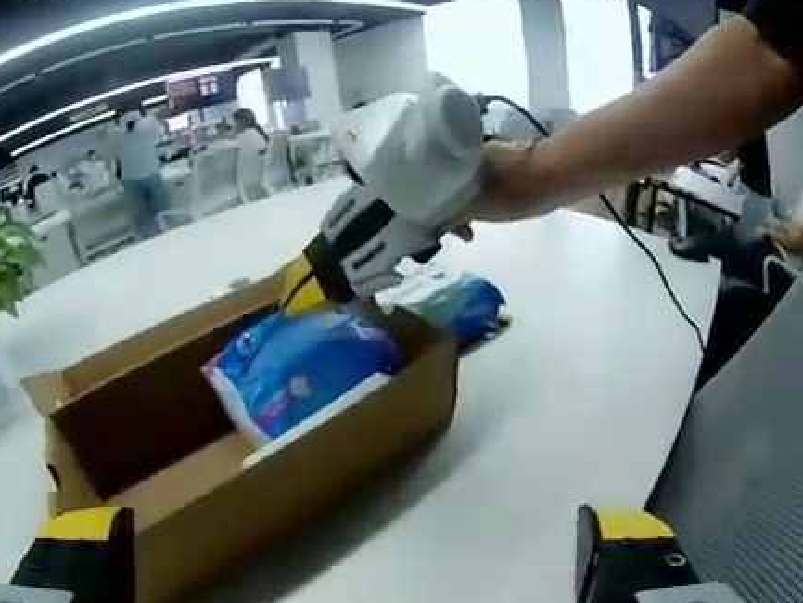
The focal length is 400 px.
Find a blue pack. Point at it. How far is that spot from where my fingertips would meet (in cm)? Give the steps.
Where the fingertips would meet: pixel (340, 497), depth ≈ 12.4 cm
Blue pack: pixel (284, 368), depth ≈ 27.3 cm
Forward = object depth - fingertip depth = 27.3 - 12.4 = 14.9 cm
Right of the fingertips ≈ -4.2 cm
Down from the fingertips ≈ -3.4 cm
Straight-line distance = √(forward² + right² + down²) = √(14.9² + (-4.2)² + (-3.4)²) = 15.8 cm
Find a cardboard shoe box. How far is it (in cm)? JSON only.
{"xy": [143, 440], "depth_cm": 29.9}
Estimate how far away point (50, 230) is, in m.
2.272
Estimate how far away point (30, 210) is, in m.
3.595
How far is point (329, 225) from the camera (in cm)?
28.4
